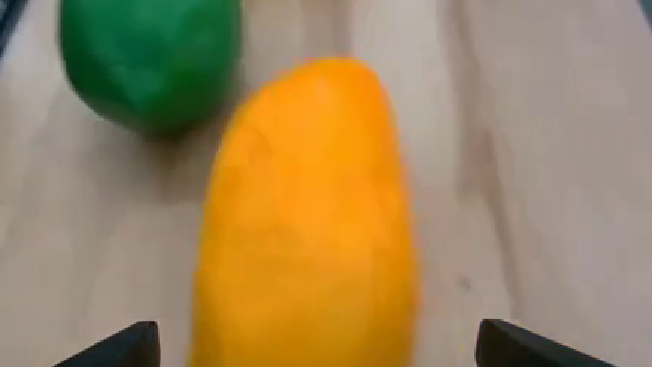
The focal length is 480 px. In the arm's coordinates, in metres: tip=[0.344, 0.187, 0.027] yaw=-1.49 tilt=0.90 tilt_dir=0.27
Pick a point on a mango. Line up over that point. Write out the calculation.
Mango: pixel (303, 261)
Where the gripper would land: (317, 338)
Error right in the image ~ 0.000 m
Error up in the image ~ 0.012 m
Image right, in the arm's axes = (cos(yaw), sin(yaw)) = (cos(-1.49), sin(-1.49)) = (0.081, -0.997)
Image up, in the arm's axes = (-sin(yaw), cos(yaw)) = (0.997, 0.081)
Move = error right * image right + error up * image up = 0.000 * (0.081, -0.997) + 0.012 * (0.997, 0.081) = (0.012, 0.001) m
Goal = tip + move = (0.344, 0.187) + (0.012, 0.001) = (0.356, 0.188) m
Length of the move = sqrt(0.012**2 + 0.001**2) = 0.012 m
Lined up already (within 0.02 m)? 0.012 < 0.02, so yes
